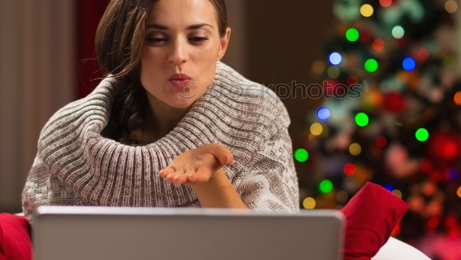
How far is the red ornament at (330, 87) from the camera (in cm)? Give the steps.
Opposite edges: (329, 79), (329, 95)
Physical span ~ 7.6 cm
Span in the image = 95 - 79 = 16 px
Focal length ~ 660 px
Depth = focal length * physical span / span in the image = 660 * 7.6 / 16 = 313.5 cm
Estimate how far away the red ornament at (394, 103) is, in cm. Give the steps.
Opposite edges: (384, 102), (404, 102)
Physical span ~ 9.4 cm
Span in the image = 404 - 384 = 20 px
Depth = focal length * physical span / span in the image = 660 * 9.4 / 20 = 310.2 cm
